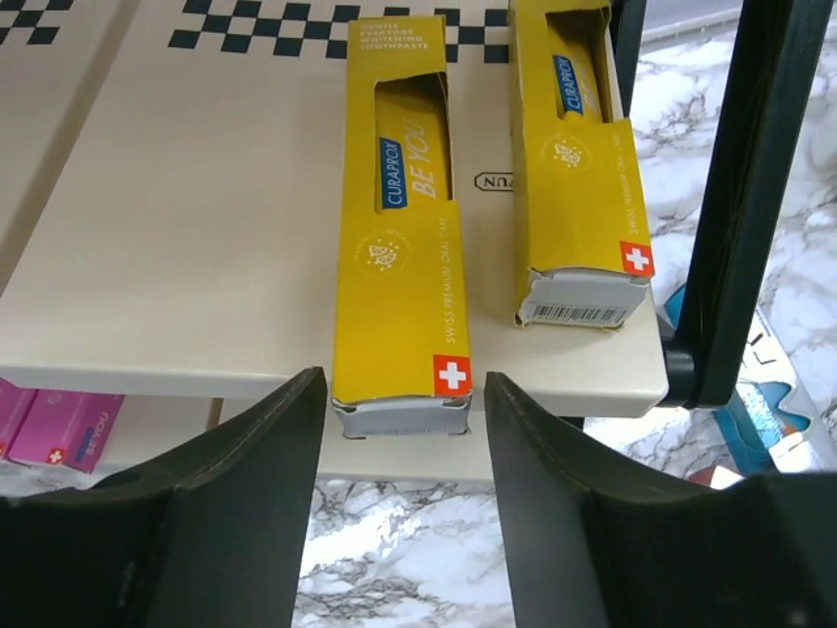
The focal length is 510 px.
* **jaw tip to the yellow toothpaste box located at (402, 353) distance:** 0.019 m
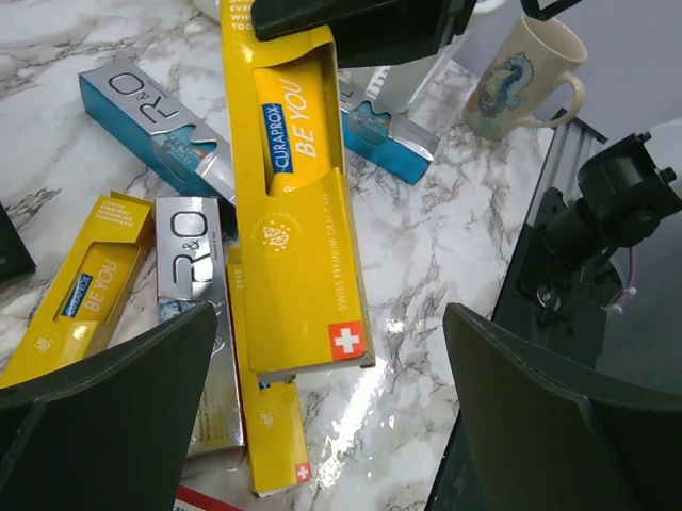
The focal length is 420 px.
* **jaw tip to the blue toothpaste box located at (124, 100) distance:** 0.310 m
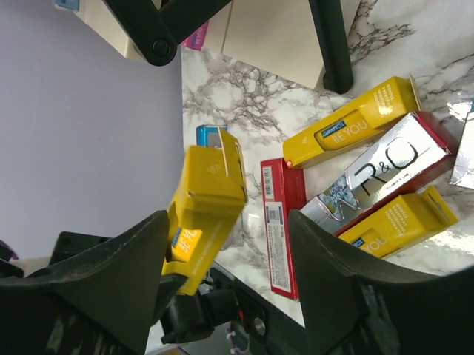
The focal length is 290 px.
* **jaw tip to the yellow toothpaste box located at (209, 200) distance:** 0.013 m
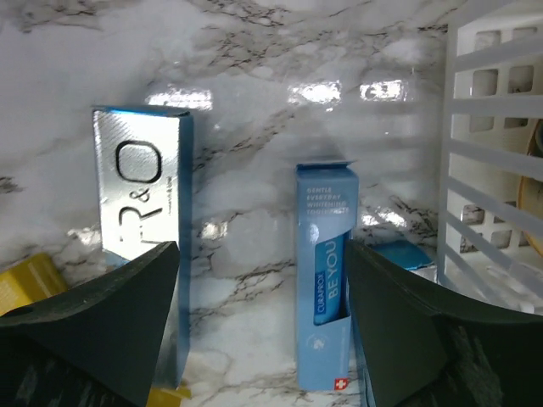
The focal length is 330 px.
* **jaw tip to the blue toothpaste box located at (327, 194) distance:** 0.067 m
